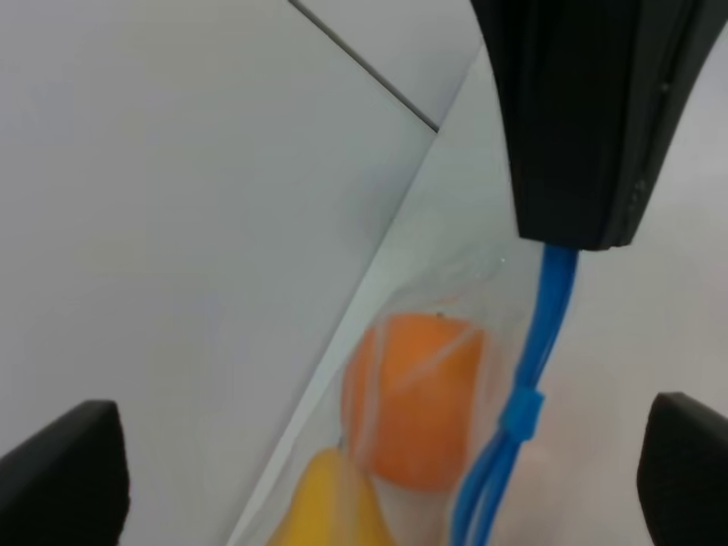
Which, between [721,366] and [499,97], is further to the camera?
[721,366]

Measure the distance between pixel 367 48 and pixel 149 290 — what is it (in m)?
0.251

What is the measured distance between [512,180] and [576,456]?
19.2cm

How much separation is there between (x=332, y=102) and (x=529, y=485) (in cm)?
30.8

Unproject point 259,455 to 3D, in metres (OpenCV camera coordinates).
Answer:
(-0.072, 0.131, 0.488)

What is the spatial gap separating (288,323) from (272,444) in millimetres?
86

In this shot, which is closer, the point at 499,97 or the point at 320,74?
the point at 499,97

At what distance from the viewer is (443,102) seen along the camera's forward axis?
58.0cm

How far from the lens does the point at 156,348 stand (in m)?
0.436

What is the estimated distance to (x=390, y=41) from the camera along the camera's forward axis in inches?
21.63

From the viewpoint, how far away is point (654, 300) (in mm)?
311

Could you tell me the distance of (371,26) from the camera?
0.535 metres

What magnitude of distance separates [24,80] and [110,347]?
15.8 cm

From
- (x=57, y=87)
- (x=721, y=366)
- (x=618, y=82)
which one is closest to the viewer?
(x=618, y=82)

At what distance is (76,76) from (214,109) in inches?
3.38

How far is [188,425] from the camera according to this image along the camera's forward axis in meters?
0.453

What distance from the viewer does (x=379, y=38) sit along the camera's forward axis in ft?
1.777

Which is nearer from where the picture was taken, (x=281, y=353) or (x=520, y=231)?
(x=520, y=231)

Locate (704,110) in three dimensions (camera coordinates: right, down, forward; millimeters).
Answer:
(167, -77, 340)

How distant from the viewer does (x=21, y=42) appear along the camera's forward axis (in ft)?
1.242

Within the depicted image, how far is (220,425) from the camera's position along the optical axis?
1.531ft

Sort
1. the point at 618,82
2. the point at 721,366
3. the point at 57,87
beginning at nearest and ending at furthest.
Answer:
1. the point at 618,82
2. the point at 721,366
3. the point at 57,87

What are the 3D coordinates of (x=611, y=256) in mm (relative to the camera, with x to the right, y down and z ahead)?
(122, -6, 342)
